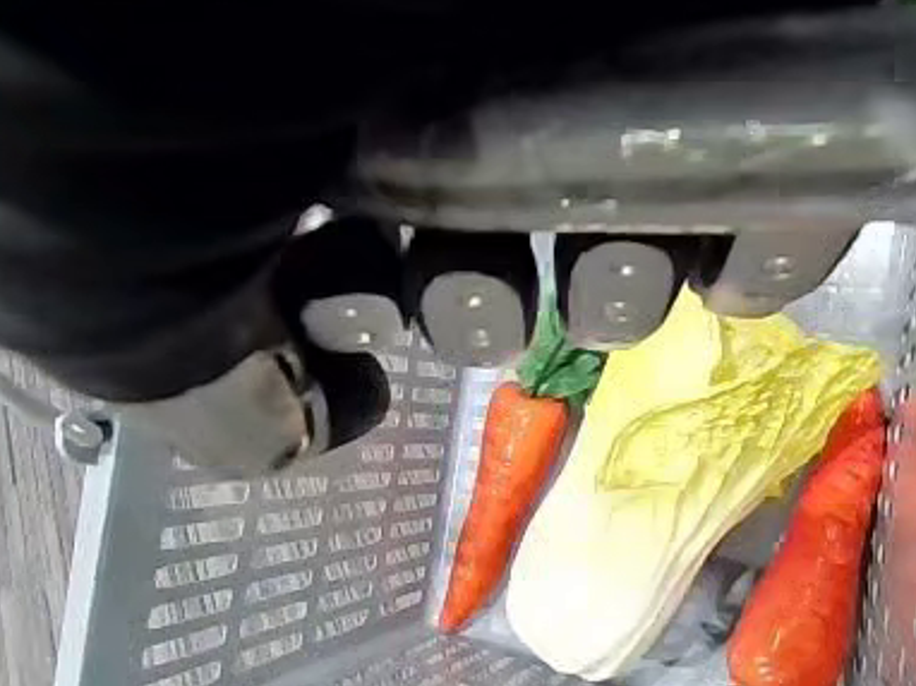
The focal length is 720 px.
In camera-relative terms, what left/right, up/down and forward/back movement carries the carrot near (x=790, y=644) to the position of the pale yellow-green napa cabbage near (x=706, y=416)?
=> 3.1 cm to the left; 9.1 cm up; 1.0 cm forward
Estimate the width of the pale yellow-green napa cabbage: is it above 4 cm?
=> Yes
